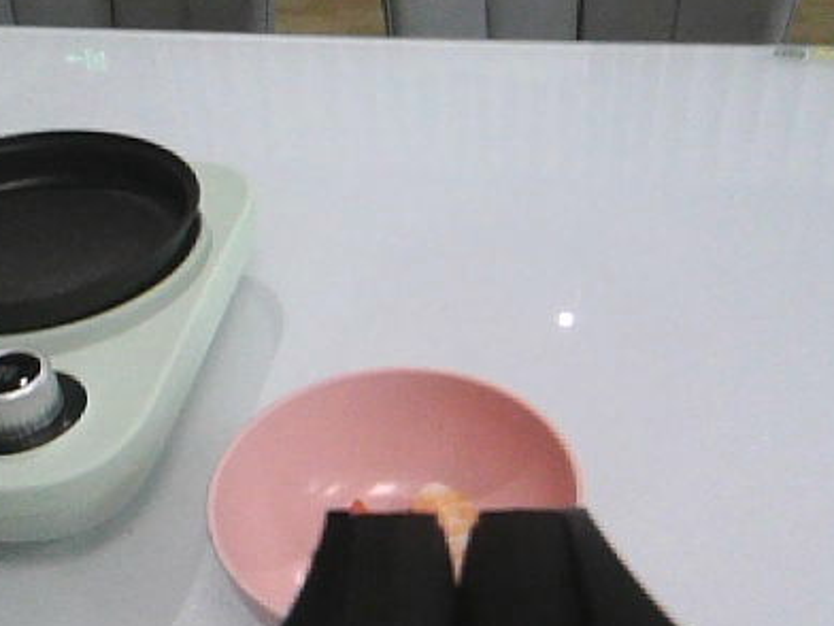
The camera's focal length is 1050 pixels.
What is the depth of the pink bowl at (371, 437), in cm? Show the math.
True span: about 12.6 cm
Edges: (212, 534), (534, 411)
Span in pixels = sqrt((534 - 212)^2 + (534 - 411)^2) = 345 px
Depth = focal length * true span / span in pixels = 1050 * 12.6 / 345 = 38.3 cm
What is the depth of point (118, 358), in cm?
42.5
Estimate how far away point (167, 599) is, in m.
0.399
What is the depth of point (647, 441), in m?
0.468
